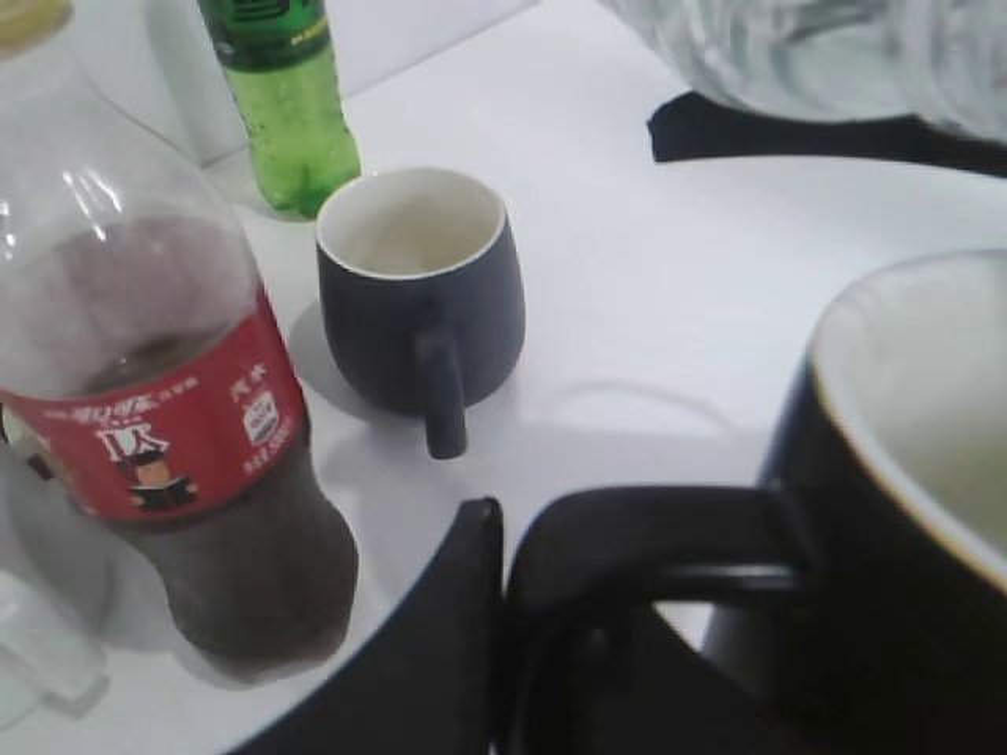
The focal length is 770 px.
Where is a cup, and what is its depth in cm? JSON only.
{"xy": [897, 534], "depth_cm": 6.6}
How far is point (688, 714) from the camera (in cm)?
6.6
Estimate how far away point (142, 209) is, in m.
0.154
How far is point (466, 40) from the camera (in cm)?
61.6
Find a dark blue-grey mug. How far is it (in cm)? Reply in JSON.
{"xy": [419, 301], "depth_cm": 29.0}
